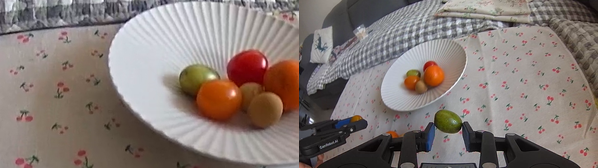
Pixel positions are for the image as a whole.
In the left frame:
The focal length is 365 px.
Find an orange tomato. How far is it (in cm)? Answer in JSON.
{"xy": [219, 100], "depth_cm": 27.4}
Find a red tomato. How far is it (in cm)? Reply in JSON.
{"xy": [247, 66], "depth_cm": 30.4}
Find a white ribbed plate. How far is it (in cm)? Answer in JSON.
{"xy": [150, 41], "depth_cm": 31.9}
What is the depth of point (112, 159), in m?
0.256
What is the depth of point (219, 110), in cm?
27.6
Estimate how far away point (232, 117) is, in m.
0.288
